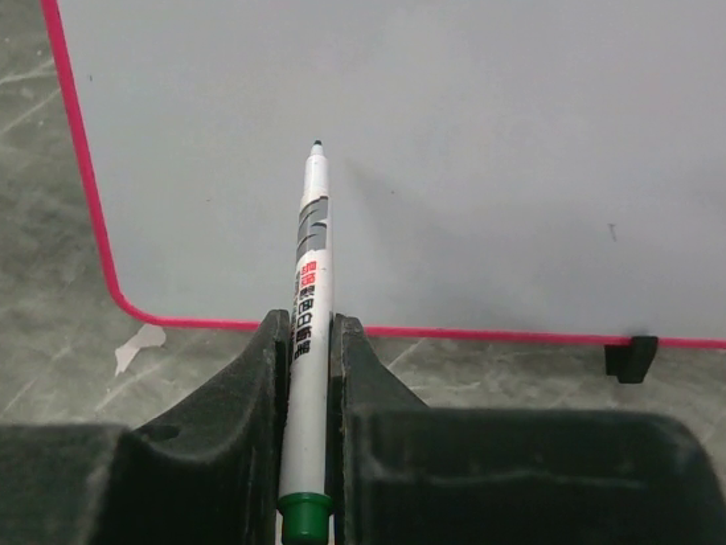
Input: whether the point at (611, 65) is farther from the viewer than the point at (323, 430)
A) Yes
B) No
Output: A
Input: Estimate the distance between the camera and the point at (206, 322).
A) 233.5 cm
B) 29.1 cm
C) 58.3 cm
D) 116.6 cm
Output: B
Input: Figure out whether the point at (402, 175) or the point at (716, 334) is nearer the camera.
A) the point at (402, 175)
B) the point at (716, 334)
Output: A
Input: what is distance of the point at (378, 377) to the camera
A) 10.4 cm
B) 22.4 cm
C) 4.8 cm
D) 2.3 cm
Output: A
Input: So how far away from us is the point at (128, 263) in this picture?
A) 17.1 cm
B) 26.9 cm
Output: B
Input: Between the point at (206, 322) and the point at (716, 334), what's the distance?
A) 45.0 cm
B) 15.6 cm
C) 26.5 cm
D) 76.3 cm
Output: C
